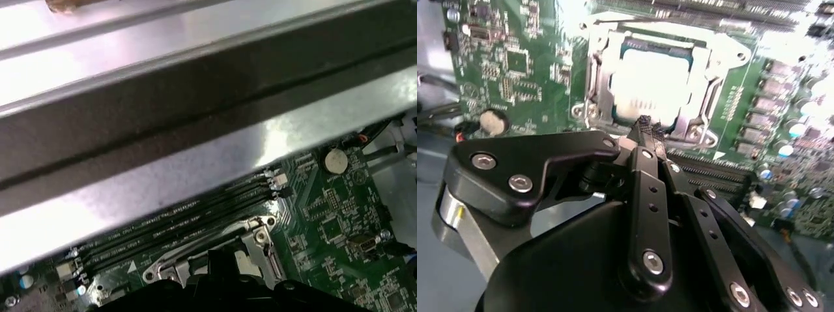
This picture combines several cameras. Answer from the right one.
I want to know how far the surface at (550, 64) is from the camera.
17.0 centimetres.

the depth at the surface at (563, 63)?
16.8 centimetres.

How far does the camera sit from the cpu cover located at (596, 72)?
16.1 centimetres.

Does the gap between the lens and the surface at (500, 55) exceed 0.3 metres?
No.

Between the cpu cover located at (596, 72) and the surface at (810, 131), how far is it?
13.8 centimetres.

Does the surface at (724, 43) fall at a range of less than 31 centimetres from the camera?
Yes.

